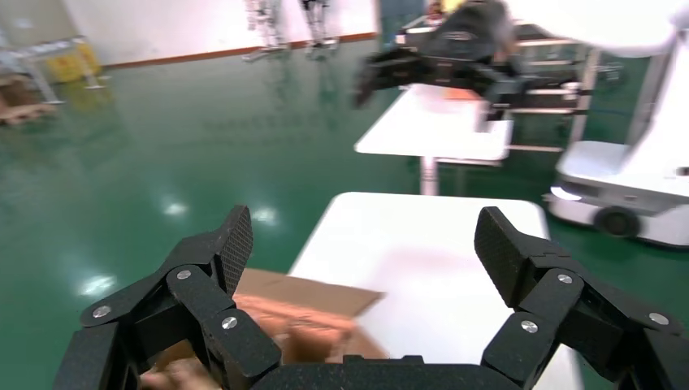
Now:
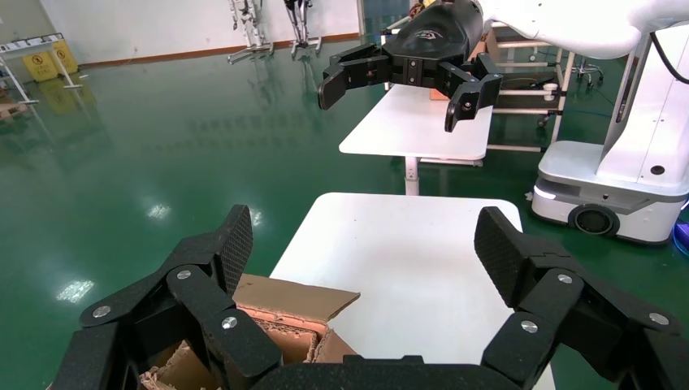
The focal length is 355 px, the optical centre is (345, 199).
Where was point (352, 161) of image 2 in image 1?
[367, 161]
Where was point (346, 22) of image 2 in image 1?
[362, 21]
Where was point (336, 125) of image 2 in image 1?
[351, 124]
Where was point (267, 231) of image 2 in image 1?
[284, 231]
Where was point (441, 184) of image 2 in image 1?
[458, 184]
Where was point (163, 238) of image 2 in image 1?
[182, 235]
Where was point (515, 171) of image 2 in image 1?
[534, 172]
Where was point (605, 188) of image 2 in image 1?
[628, 189]
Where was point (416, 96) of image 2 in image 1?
[435, 95]
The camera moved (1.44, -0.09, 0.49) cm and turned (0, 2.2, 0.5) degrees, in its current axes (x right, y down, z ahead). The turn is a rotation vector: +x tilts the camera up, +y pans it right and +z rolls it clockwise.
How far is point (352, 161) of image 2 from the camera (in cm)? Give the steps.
Match in image 1: (367, 161)
Lens distortion: small
With the camera's turn undone = (367, 161) rotated by (0, -2.2, -0.5) degrees = (353, 161)
Parallax in x = 353 − 352 = 1 px, too small to triangulate
Estimated depth ≈ 304.5 cm
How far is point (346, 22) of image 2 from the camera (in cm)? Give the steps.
Match in image 1: (362, 21)
Lens distortion: small
With the camera's turn undone = (362, 21) rotated by (0, -2.2, -0.5) degrees = (347, 21)
Parallax in x = 347 − 346 = 1 px, too small to triangulate
Estimated depth ≈ 728.4 cm
